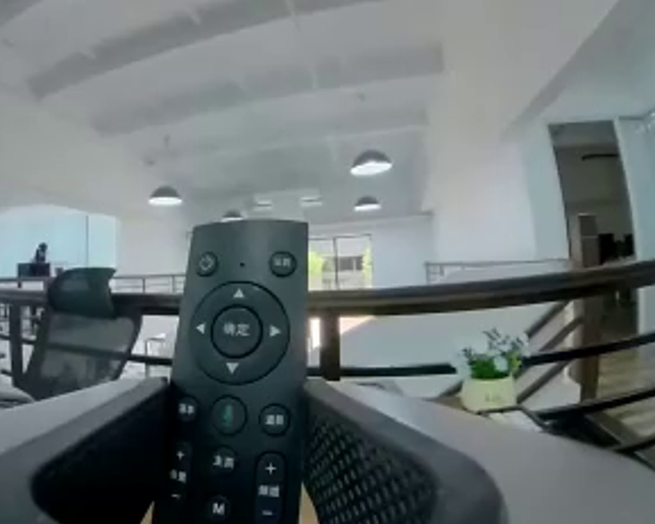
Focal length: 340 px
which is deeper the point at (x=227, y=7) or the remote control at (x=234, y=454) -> point at (x=227, y=7)
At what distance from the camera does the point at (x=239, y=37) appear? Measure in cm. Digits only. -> 317.4
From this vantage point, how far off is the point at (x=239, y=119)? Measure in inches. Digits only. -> 181.1
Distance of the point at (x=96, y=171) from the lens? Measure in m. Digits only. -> 4.578
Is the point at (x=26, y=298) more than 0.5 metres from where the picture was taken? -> Yes.
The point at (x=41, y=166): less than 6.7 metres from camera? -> Yes.
